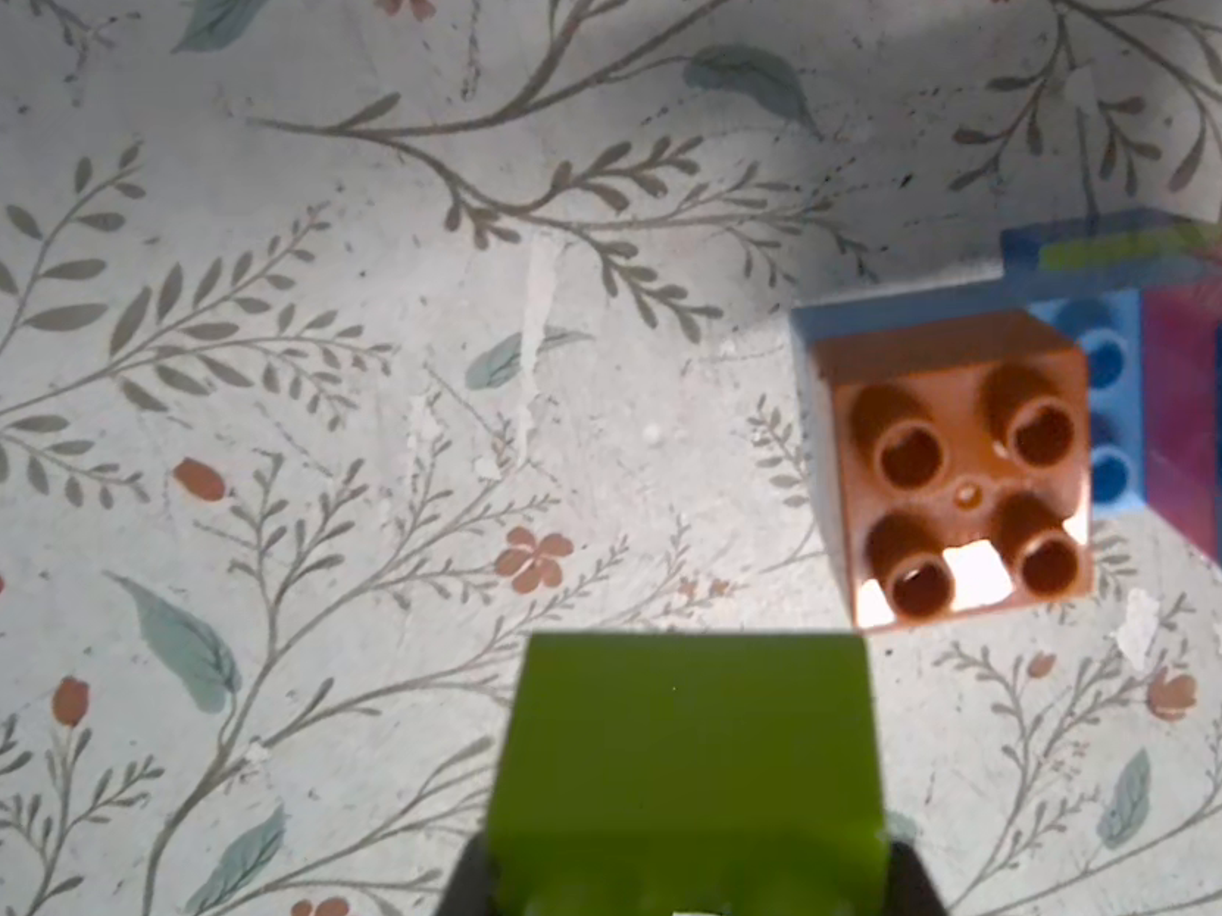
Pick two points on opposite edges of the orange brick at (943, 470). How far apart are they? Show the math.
True size: about 3.0 cm
Endpoints: (836, 485), (1088, 450)
Apparent size = sqrt((1088 - 836)^2 + (485 - 450)^2) = 254 px
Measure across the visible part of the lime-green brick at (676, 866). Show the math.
True size: about 3.0 cm
Endpoints: (496, 866), (885, 866)
Apparent size = 885 - 496 = 389 px
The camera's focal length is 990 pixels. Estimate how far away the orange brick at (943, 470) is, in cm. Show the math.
Distance from the camera = focal length * true size / apparent size = 990 * 3.0 / 254 = 11.7 cm
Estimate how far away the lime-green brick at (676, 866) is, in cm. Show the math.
Distance from the camera = focal length * true size / apparent size = 990 * 3.0 / 389 = 7.6 cm
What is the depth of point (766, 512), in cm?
20.0
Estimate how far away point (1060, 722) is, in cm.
21.9
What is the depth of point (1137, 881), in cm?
23.1
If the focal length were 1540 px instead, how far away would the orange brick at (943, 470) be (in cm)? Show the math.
Distance from the camera = focal length * true size / apparent size = 1540 * 3.0 / 254 = 18.2 cm
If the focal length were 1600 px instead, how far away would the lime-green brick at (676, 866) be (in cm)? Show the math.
Distance from the camera = focal length * true size / apparent size = 1600 * 3.0 / 389 = 12.3 cm
